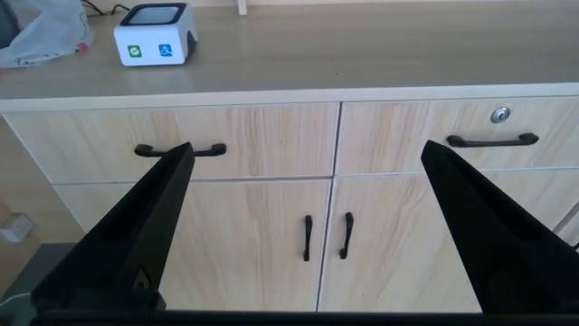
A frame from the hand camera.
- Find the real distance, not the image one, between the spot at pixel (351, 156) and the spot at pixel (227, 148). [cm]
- 19.0cm.
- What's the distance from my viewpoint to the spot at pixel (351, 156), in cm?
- 46.4cm.
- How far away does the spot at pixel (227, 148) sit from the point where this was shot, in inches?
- 17.0in.
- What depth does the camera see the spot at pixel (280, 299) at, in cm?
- 77.1cm.
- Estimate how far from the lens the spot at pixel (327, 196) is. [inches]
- 20.5in.
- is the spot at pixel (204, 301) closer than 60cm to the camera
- No.
